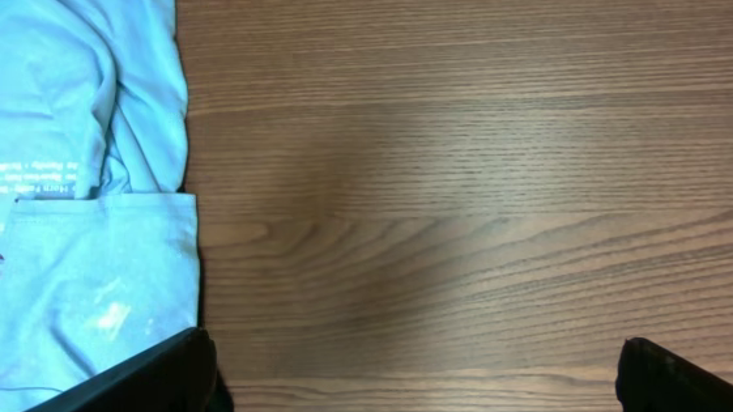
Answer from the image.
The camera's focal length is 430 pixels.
the garment at (99,220) left/right of gripper	left
forward distance from the jaw tips along the gripper's axis to the garment at (99,220) (mm)	189
